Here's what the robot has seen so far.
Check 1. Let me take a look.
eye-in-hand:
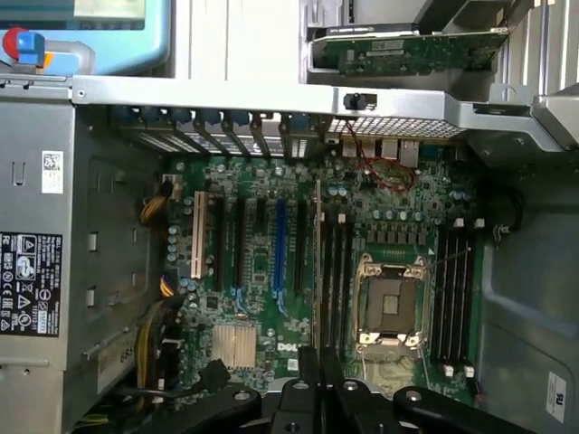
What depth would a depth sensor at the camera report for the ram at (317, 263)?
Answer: Around 0.362 m.
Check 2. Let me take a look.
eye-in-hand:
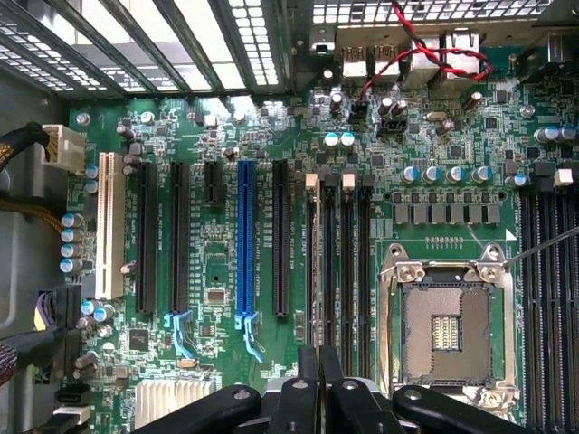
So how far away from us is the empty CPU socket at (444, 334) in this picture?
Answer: Around 0.205 m.
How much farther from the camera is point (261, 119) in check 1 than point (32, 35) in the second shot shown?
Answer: 0.098 m.
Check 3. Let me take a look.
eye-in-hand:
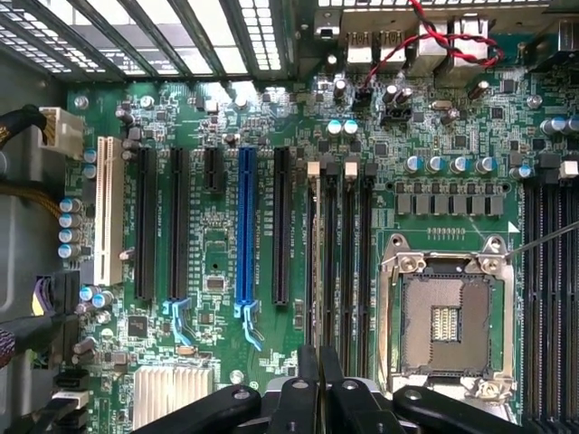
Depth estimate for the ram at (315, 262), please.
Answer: Around 0.209 m.
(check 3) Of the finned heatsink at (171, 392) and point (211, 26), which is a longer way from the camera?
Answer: The finned heatsink at (171, 392).
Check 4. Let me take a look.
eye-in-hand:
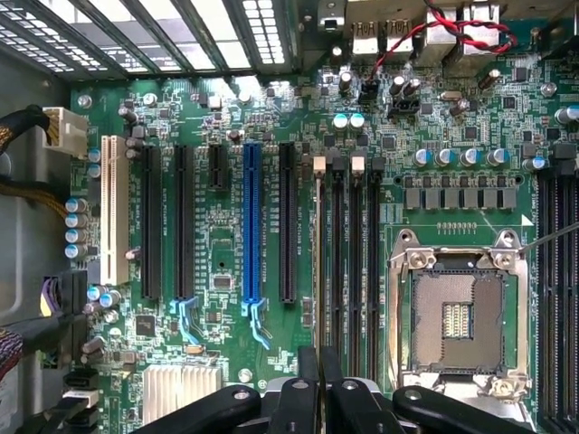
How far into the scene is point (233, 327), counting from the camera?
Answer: Around 0.212 m.
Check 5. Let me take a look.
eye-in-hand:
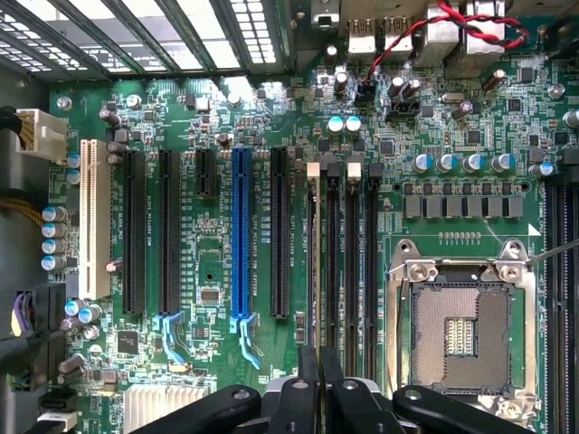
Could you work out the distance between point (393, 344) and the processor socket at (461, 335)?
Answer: Around 0.036 m.
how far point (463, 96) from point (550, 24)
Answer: Around 0.051 m.
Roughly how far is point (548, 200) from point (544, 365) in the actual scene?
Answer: Around 0.087 m.
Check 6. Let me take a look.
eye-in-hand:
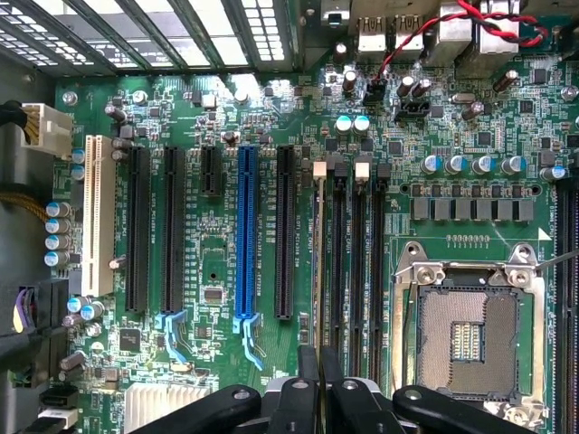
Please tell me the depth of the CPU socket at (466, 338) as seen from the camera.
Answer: Around 0.184 m.
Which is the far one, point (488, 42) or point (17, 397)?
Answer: Point (17, 397).
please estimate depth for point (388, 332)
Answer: Around 0.188 m.
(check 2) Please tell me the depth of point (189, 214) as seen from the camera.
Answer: Around 0.219 m.
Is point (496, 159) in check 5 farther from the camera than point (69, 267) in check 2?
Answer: No.
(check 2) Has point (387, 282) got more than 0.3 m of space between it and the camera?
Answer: No.
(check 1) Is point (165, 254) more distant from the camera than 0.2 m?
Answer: Yes.
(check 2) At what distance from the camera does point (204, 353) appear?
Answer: Around 0.214 m.
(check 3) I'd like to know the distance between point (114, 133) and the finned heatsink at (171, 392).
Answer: Around 0.160 m.
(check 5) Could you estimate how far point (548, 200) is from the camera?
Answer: Around 0.185 m.
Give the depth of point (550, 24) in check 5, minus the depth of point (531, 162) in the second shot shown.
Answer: -0.029 m.
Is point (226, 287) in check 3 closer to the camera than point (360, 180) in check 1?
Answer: Yes.
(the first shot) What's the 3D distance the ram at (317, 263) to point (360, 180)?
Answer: Around 0.096 m.
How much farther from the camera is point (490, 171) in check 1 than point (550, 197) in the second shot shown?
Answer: 0.152 m.
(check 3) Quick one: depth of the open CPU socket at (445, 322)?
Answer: Around 0.205 m.
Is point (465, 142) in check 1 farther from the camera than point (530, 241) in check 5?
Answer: Yes.
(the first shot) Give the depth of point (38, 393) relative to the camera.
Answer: Around 0.221 m.
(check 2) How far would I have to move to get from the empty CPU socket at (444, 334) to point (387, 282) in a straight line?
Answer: Around 0.044 m.
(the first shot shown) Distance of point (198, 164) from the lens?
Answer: Around 0.364 m.
